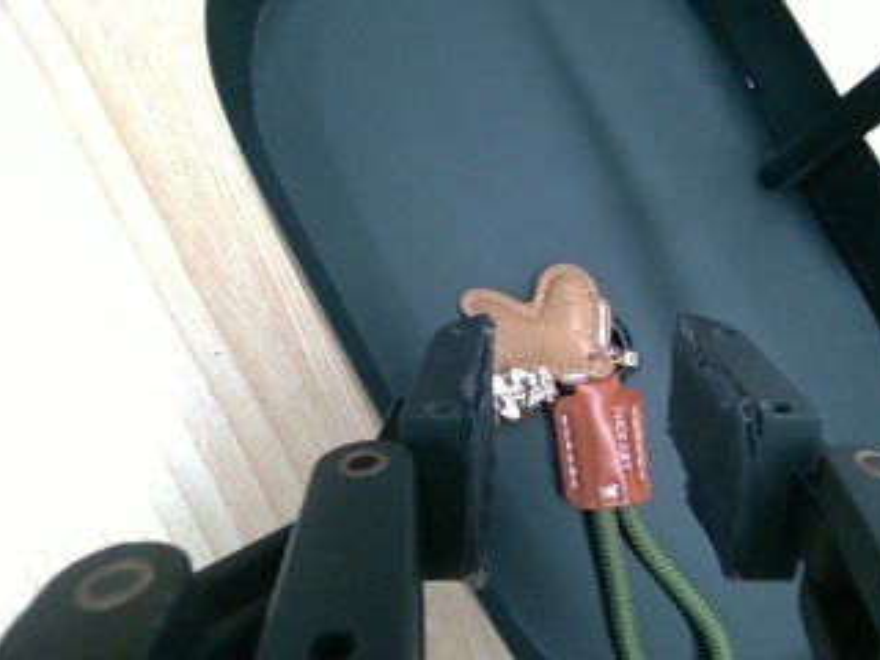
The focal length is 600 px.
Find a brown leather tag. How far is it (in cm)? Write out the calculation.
Location: (600, 411)
Opposite edges: (594, 379), (609, 508)
Size in the image = √((609 - 594)² + (508 - 379)²) = 130 px
Physical size ≈ 3.6 cm
Distance = focal length × physical size / size in the image = 600 × 3.6 / 130 = 16.6 cm
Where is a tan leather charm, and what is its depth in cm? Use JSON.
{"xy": [556, 325], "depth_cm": 17.1}
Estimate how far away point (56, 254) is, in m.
0.174
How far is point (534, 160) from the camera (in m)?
0.190
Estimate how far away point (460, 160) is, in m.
0.188
